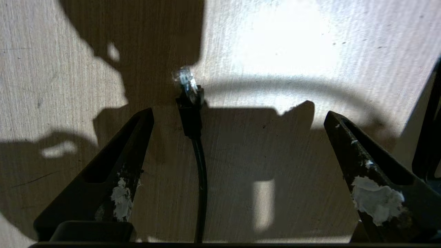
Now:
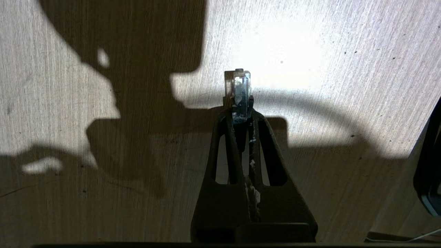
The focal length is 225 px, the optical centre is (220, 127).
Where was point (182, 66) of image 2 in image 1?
[186, 61]
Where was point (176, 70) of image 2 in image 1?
[181, 64]
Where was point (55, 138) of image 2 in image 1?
[78, 128]
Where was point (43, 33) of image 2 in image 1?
[67, 36]
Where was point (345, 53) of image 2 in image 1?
[334, 44]
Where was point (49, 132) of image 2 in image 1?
[73, 123]
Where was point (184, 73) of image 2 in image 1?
[188, 67]
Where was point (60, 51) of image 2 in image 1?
[81, 51]
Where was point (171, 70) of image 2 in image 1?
[176, 65]
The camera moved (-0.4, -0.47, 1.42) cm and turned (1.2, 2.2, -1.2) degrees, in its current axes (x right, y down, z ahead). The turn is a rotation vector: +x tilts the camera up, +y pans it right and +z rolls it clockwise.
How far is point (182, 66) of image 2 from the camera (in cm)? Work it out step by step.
In image 1: (186, 61)
Lens distortion: small
With the camera's turn undone = (186, 61) rotated by (-1.2, -2.2, 1.2) degrees = (179, 65)
Disparity in x = 179 − 182 = -3 px, too small to triangulate
Depth ≈ 11.4 cm
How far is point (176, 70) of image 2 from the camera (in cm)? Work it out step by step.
In image 1: (181, 64)
Lens distortion: small
With the camera's turn undone = (181, 64) rotated by (-1.2, -2.2, 1.2) degrees = (174, 68)
Disparity in x = 174 − 176 = -2 px, too small to triangulate
Depth ≈ 11.5 cm
